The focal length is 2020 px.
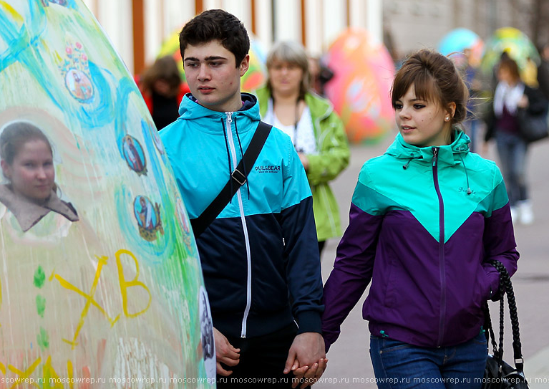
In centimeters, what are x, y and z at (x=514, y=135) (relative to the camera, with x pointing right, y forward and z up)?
(261, 2208, 64)

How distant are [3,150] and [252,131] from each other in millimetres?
1908

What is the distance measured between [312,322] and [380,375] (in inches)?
18.2

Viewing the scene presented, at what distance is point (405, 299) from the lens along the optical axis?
6051 millimetres

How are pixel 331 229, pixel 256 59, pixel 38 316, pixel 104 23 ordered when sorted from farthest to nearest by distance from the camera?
pixel 104 23 → pixel 256 59 → pixel 331 229 → pixel 38 316

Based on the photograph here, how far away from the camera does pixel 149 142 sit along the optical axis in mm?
4918

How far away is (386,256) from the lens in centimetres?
623

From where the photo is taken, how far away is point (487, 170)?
6.36 metres

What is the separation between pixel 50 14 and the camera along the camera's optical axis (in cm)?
461

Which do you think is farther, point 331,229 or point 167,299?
point 331,229

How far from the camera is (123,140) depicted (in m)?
4.67

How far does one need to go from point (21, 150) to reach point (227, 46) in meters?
1.81

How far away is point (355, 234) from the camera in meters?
6.32

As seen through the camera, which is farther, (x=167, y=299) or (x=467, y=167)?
(x=467, y=167)

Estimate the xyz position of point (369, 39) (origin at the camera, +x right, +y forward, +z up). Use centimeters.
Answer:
(202, 4291, 328)

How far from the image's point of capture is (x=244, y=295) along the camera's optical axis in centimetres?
580

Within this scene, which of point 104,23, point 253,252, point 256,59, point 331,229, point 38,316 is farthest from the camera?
point 104,23

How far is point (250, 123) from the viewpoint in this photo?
6051 mm

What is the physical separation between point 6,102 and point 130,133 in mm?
564

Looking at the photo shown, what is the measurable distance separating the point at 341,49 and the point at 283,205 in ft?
119

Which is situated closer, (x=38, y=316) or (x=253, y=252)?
(x=38, y=316)

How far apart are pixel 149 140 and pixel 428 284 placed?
4.46 ft

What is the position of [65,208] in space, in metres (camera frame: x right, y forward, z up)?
(-0.44, 4.27, -0.03)
